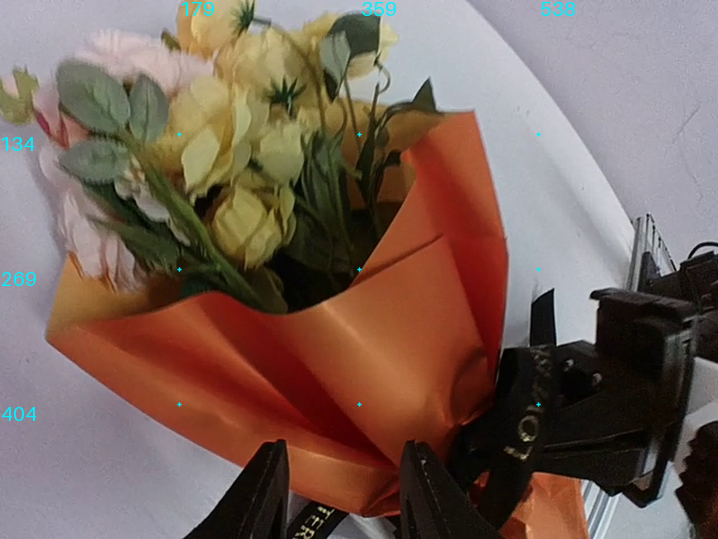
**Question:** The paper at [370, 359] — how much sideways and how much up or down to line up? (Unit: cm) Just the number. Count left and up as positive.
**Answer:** (-0.7, 0.6)

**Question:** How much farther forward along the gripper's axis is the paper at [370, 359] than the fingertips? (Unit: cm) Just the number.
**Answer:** 3.5

